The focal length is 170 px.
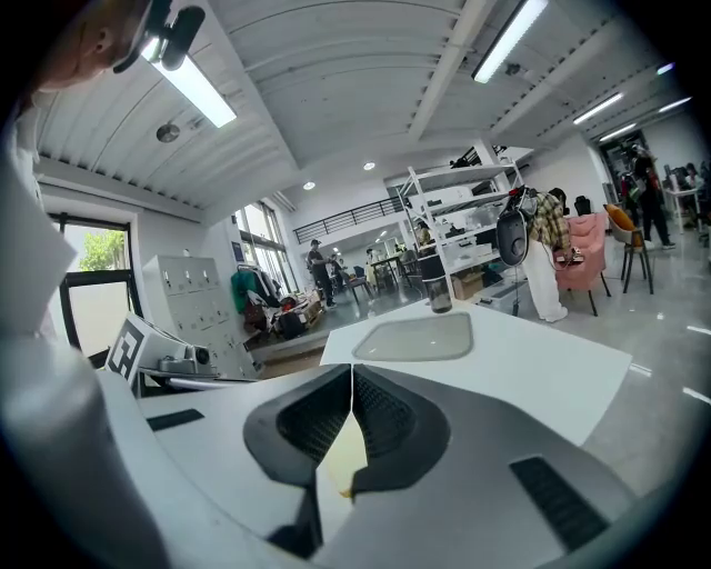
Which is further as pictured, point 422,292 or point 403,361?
point 422,292

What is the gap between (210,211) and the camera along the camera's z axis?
2.276 meters

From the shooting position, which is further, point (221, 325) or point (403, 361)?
point (221, 325)

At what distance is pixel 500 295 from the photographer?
1.628m

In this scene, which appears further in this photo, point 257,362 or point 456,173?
point 257,362

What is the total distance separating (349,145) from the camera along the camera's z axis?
86.74 inches

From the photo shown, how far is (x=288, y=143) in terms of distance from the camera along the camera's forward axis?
5.910 feet

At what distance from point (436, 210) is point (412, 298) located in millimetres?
1467

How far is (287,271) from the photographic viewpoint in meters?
5.468

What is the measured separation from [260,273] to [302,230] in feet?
8.174

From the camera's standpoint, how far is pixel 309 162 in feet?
7.247

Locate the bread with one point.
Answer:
[347, 458]

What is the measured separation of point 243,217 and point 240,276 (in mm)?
2632

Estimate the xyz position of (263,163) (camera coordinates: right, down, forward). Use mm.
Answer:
(-1301, -1711, 1962)

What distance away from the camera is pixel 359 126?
1.852m

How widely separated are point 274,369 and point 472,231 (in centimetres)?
320.4

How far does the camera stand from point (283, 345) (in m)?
2.509

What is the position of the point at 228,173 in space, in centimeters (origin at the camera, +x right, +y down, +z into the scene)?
(-178.6, -154.1, 181.0)
